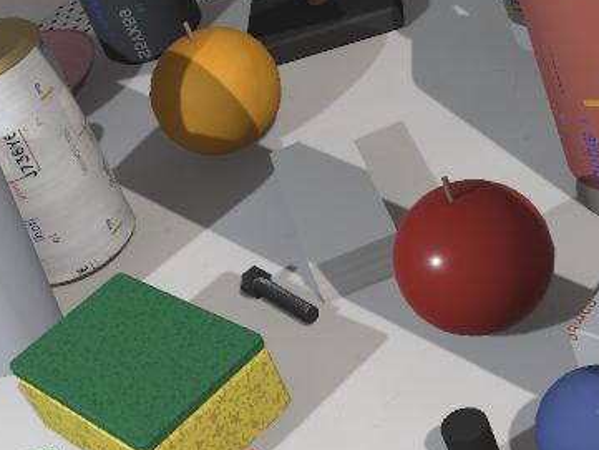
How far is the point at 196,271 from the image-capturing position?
0.629 meters

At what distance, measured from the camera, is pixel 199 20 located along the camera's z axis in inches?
33.17

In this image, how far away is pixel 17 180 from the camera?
619mm

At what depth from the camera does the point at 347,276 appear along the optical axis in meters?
0.570

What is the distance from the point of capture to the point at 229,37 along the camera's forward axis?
0.679 m

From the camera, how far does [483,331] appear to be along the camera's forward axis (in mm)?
506

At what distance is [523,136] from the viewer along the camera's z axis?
24.60 inches

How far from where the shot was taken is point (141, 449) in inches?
19.11
